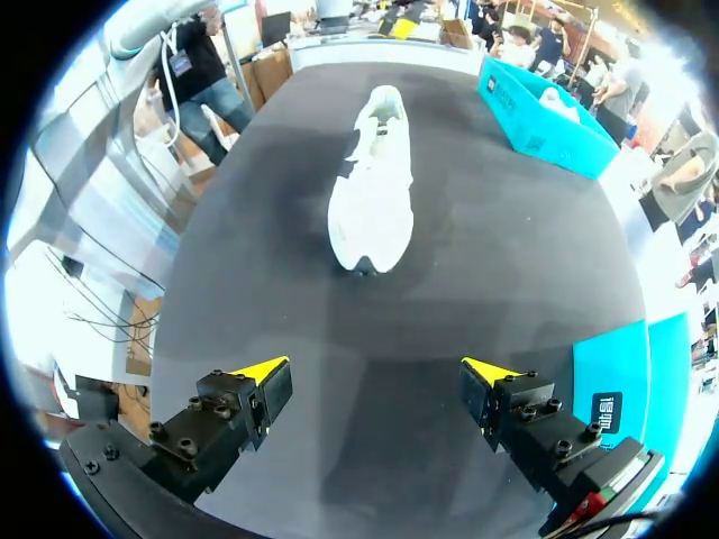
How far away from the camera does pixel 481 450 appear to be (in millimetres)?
205

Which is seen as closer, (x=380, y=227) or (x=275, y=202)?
(x=380, y=227)

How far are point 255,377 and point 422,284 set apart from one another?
23.5 centimetres

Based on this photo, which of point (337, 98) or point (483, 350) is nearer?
point (483, 350)

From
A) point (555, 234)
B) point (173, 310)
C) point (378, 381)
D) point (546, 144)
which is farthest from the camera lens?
point (546, 144)

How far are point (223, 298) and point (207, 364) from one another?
0.314 feet

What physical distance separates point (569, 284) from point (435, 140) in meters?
0.361

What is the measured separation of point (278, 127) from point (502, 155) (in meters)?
0.501

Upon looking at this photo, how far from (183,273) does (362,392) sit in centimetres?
32.9

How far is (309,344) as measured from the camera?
25.8cm

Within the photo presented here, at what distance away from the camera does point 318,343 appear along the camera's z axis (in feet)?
0.851

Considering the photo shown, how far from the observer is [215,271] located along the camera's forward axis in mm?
292

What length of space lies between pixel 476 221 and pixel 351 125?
327mm

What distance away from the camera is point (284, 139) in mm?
408

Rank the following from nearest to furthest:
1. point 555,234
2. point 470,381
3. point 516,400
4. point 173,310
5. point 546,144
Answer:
point 516,400, point 470,381, point 173,310, point 555,234, point 546,144

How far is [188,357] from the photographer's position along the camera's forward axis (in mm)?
241

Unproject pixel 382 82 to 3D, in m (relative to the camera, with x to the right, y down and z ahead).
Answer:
(0.020, -0.579, 0.531)

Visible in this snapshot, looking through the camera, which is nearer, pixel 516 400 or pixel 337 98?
pixel 516 400

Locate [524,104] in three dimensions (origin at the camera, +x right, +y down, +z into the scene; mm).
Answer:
(315, -364, 327)

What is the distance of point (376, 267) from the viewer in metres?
0.245

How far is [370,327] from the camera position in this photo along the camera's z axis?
0.876 feet

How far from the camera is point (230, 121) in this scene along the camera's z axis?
2.983 feet

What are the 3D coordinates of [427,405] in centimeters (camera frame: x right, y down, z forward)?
(5.8, 14.5, 23.1)
